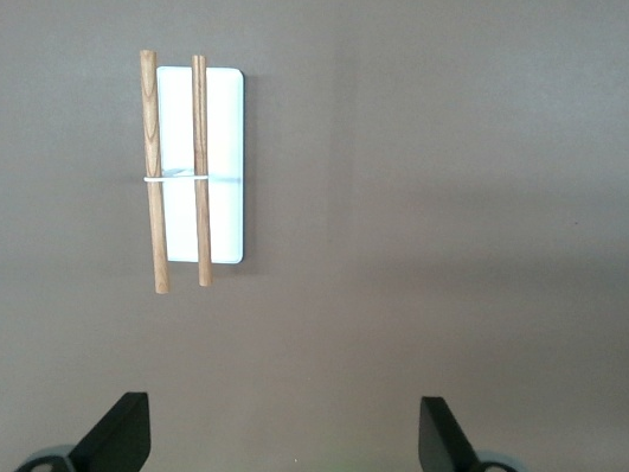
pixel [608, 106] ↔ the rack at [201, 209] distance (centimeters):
48.9
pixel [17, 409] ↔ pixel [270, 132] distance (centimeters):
55.2
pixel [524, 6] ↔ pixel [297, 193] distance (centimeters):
33.8
